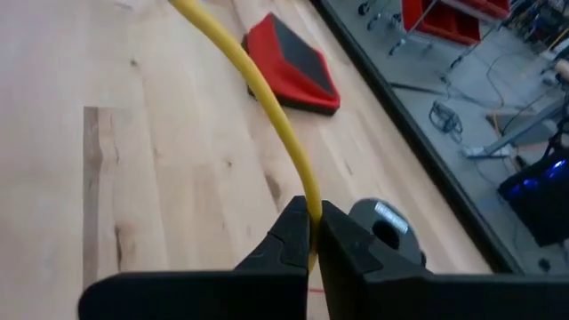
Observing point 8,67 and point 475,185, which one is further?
point 475,185

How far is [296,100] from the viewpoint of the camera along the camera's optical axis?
31.6 centimetres

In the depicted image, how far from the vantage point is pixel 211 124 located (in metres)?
0.262

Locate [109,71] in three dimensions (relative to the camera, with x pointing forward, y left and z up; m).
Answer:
(0.249, 0.153, 0.078)

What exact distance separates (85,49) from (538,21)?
6244mm

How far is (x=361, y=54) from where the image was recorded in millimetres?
459

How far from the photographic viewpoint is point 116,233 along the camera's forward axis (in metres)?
0.176

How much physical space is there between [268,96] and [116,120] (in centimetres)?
19.0

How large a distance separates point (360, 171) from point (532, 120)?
2579mm

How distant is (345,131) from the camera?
34.5 centimetres

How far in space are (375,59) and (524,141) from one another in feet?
4.923

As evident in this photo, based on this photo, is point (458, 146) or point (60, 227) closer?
point (60, 227)

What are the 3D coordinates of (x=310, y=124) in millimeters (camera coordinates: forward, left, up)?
(325, -28, 42)

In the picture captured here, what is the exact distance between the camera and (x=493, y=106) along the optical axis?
122.88 inches

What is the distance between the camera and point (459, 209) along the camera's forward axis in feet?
1.112

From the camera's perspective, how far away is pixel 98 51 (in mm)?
256

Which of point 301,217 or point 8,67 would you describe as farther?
point 8,67

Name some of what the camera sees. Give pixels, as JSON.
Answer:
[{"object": "yellow cord", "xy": [313, 200]}]
